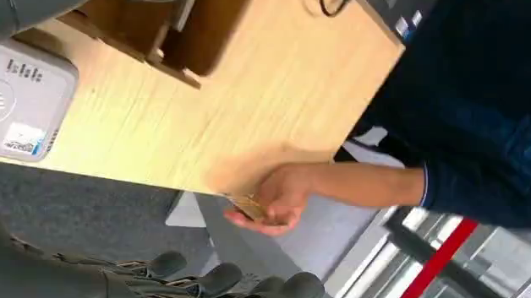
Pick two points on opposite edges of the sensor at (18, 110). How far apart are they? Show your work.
Actual size ≈ 8.4 cm
Opposite edges: (2, 156), (41, 50)
Size in pixels = √((41 − 2)² + (156 − 50)²) = 113 px
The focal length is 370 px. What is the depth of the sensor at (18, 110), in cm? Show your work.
Distance from the camera = focal length × actual size ÷ size in pixels = 370 × 8.4 ÷ 113 = 27.5 cm
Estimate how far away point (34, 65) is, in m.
0.248
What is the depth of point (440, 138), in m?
0.643
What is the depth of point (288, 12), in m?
0.382
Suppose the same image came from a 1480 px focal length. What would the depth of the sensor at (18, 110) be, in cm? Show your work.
Distance from the camera = focal length × actual size ÷ size in pixels = 1480 × 8.4 ÷ 113 = 110.0 cm
